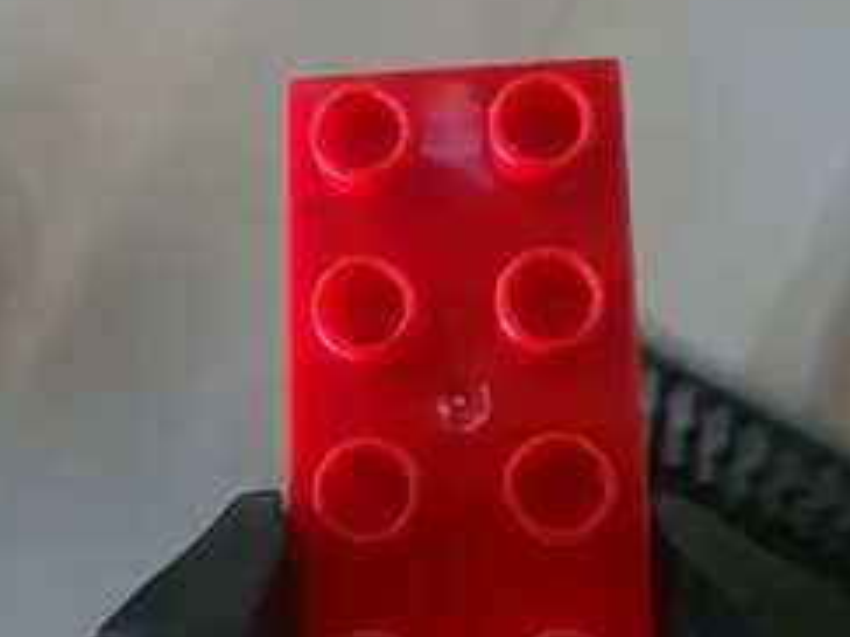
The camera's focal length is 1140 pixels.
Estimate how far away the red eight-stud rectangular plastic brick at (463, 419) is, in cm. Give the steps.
True size ≈ 2.9 cm
Opposite edges: (287, 422), (637, 417)
Size in the image = √((637 - 287)² + (422 - 417)²) = 350 px
Depth = focal length × true size / size in the image = 1140 × 2.9 / 350 = 9.4 cm
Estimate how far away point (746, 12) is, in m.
0.243
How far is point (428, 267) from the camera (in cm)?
9.8
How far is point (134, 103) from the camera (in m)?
0.251
